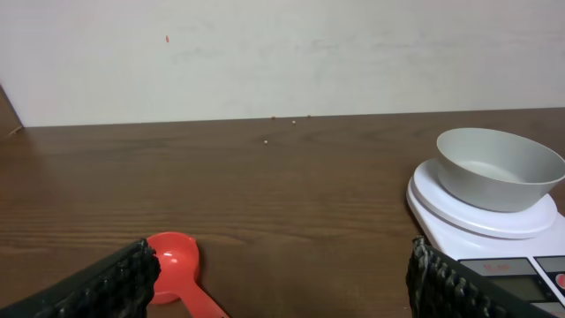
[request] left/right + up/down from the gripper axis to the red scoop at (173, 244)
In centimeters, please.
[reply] It's 11.1 centimeters left and 12.9 centimeters down in the gripper's frame.
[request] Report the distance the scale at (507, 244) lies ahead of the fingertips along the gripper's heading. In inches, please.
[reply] 5.6 inches ahead.
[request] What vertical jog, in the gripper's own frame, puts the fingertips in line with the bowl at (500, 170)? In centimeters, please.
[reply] The up/down move of the end effector in its own frame that lines it up with the bowl at (500, 170) is 9.3 centimeters down.
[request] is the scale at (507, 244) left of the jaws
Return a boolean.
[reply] False
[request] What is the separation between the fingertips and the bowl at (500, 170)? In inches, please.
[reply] Roughly 14.4 inches.
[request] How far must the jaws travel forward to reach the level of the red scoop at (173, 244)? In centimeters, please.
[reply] Approximately 14.8 centimeters.
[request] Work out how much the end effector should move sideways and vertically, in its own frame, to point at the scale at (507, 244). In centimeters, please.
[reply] To center the scale at (507, 244) on the tool axis, the gripper moves 21.7 centimeters right and 12.4 centimeters down.
